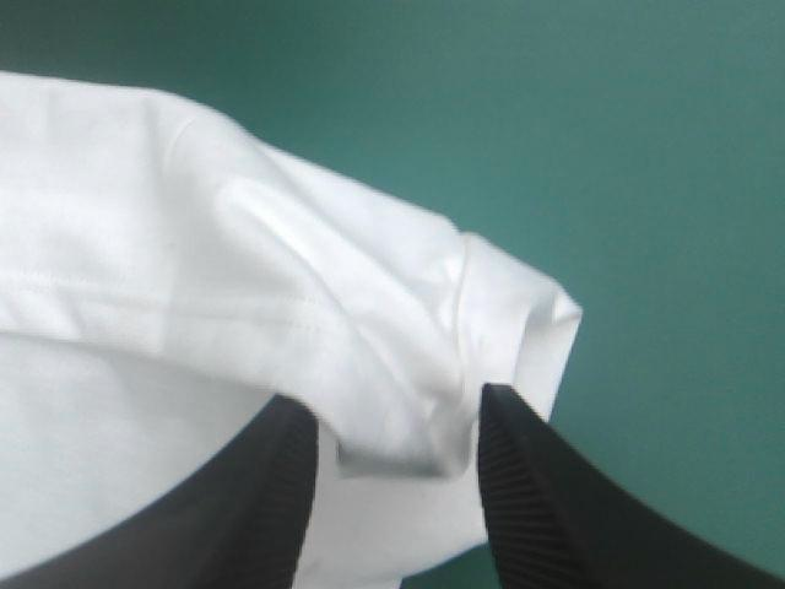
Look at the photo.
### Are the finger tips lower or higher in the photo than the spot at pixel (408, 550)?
higher

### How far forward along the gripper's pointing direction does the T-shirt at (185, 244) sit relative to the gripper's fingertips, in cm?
6.4

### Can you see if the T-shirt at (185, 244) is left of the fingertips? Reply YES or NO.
YES

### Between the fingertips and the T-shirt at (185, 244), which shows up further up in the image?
the T-shirt at (185, 244)

